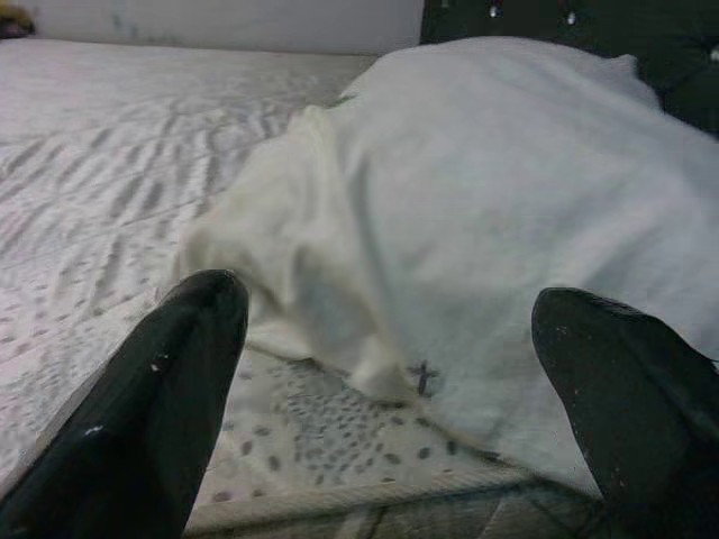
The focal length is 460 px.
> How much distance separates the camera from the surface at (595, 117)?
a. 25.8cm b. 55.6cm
a
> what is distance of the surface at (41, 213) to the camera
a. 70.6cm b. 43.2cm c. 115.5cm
b
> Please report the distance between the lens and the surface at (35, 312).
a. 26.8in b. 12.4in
b
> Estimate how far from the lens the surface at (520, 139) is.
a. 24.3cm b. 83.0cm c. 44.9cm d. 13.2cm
a
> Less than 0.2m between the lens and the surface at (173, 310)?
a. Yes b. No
a
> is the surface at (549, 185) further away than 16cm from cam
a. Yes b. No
a
